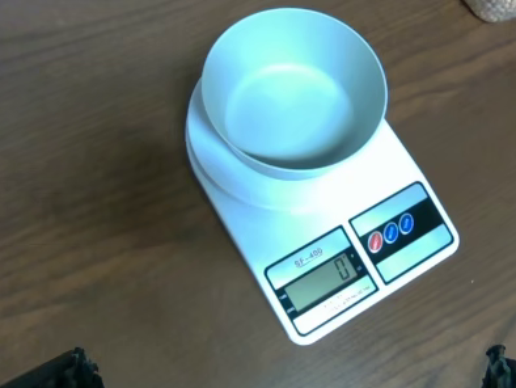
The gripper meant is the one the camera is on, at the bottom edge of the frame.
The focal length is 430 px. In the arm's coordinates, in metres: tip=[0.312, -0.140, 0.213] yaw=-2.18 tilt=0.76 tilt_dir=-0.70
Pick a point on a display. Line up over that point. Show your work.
Display: at (335, 271)
Spot straight below the gripper: (263, 368)
Gap right in the picture ≈ 0.050 m
Gap up in the picture ≈ 0.069 m
Picture right, in the arm's axes = (cos(yaw), sin(yaw)) = (cos(-2.18), sin(-2.18)) = (-0.572, -0.820)
Picture up, in the arm's axes = (-sin(yaw), cos(yaw)) = (0.820, -0.572)
Move = gap right · picture right + gap up · picture up = 0.050 · (-0.572, -0.820) + 0.069 · (0.820, -0.572) = (0.028, -0.080) m
New position = tip + move = (0.312, -0.140) + (0.028, -0.080) = (0.340, -0.220) m
Length of the move = √(0.028² + (-0.080)²) = 0.085 m
Lined up to begin with (within 0.02 m)? 0.085 ≥ 0.02, so no
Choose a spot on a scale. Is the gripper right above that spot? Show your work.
Scale: at (341, 232)
Spot straight below the gripper: (263, 368)
Gap right in the picture ≈ 0.053 m
Gap up in the picture ≈ 0.097 m
Picture right, in the arm's axes = (cos(yaw), sin(yaw)) = (cos(-2.18), sin(-2.18)) = (-0.572, -0.820)
Picture up, in the arm's axes = (-sin(yaw), cos(yaw)) = (0.820, -0.572)
Move = gap right · picture right + gap up · picture up = 0.053 · (-0.572, -0.820) + 0.097 · (0.820, -0.572) = (0.049, -0.099) m
New position = tip + move = (0.312, -0.140) + (0.049, -0.099) = (0.361, -0.239) m
Length of the move = √(0.049² + (-0.099)²) = 0.110 m
Lined up (within 0.02 m)? 0.110 ≥ 0.02, so no
